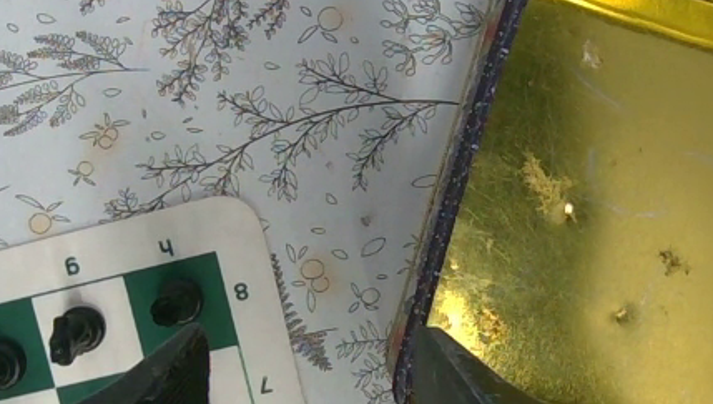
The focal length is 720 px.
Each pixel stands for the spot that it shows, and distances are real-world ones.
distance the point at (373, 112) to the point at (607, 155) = 88 mm.
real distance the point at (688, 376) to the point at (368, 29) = 179 mm.
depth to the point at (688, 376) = 275 mm.
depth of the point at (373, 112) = 274 mm.
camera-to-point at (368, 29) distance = 273 mm.
